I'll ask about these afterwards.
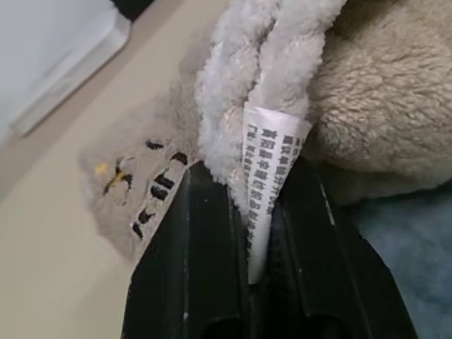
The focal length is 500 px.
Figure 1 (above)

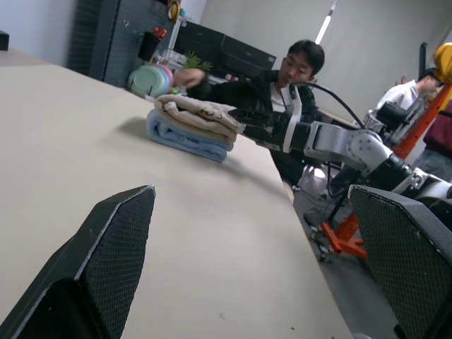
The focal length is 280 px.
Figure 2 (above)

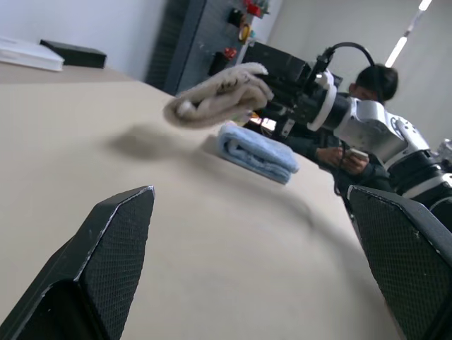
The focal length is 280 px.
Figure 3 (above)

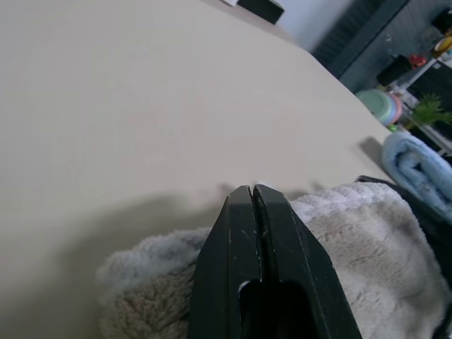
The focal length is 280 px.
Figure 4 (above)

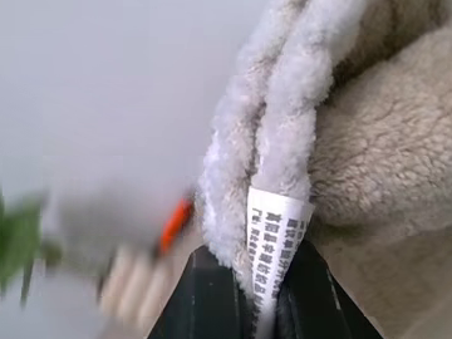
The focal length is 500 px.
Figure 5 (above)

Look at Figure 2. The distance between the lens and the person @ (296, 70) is 112.6 cm.
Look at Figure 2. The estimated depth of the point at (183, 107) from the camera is 47.4 cm.
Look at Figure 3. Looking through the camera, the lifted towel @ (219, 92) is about 35.9 cm away.
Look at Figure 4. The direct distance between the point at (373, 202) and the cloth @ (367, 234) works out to 1.5 cm.
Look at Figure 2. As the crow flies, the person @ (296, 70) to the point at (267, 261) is 101.0 cm.
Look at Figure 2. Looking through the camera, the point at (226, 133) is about 49.1 cm away.
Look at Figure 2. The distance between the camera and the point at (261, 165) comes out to 59.2 cm.
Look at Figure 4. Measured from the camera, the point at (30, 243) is 7.3 cm away.
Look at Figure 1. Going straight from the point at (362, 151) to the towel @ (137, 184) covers 7.7 cm.
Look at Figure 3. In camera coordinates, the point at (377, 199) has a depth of 8.3 cm.
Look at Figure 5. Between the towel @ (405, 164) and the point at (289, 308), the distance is 3.2 cm.
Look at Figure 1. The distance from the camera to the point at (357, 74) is 8.2 cm.
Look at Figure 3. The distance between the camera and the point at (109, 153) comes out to 34.9 cm.
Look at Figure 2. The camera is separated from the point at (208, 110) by 48.0 cm.
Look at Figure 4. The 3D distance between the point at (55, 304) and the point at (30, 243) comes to 1.8 cm.
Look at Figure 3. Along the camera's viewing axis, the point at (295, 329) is 21.3 cm out.
